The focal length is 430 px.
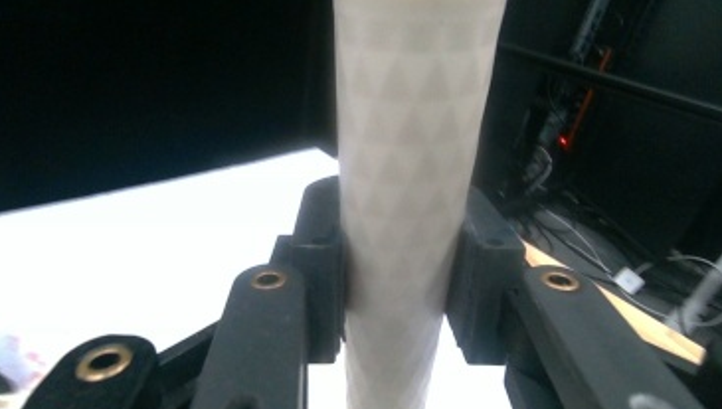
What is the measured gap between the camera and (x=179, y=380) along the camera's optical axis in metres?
0.066

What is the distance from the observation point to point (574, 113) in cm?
177.8

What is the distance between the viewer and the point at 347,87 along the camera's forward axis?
0.225 feet

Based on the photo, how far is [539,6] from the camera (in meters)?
1.397

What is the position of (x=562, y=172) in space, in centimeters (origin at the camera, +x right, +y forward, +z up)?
(86.9, 186.5, 13.7)

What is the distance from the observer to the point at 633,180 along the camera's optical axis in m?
1.596

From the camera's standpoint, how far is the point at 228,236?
1.225 feet

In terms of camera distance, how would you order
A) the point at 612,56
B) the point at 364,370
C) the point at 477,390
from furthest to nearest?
the point at 612,56 > the point at 477,390 > the point at 364,370

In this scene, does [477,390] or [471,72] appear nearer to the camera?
[471,72]

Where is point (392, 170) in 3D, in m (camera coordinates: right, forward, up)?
(0.005, 0.071, 0.006)

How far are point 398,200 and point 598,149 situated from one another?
192.6 centimetres

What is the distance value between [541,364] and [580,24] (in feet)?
6.301

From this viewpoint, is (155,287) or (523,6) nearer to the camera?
(155,287)

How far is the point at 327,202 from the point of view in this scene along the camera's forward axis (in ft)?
0.308

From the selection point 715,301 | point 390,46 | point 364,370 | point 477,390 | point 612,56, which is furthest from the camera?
point 612,56

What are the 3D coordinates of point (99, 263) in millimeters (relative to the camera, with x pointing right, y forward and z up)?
(-198, 321, -45)

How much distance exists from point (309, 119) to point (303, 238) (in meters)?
1.287

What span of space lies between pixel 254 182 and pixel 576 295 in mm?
419

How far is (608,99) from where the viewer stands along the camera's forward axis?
1663 millimetres

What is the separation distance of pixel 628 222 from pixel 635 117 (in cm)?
39.1

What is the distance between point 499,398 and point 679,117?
0.897m

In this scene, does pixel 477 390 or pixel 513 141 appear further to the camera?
pixel 513 141

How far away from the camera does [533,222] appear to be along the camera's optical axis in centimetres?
181.0
